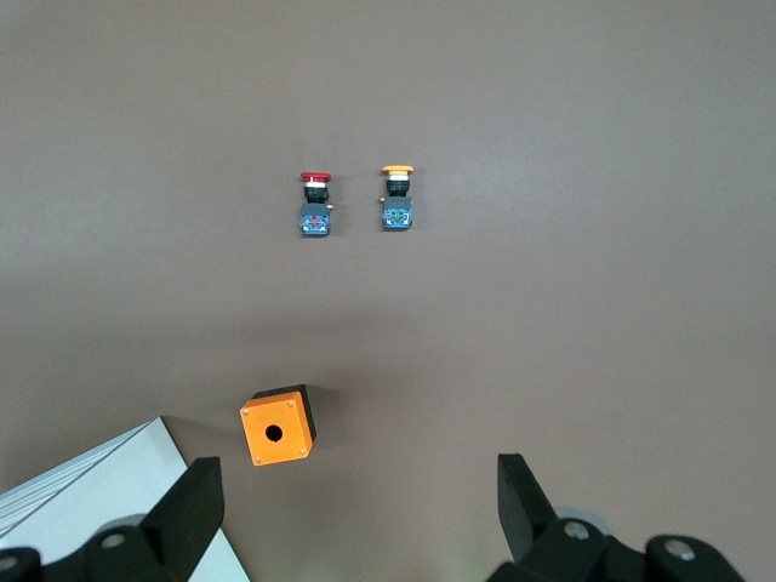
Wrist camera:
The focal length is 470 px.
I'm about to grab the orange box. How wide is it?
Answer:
8.4 cm
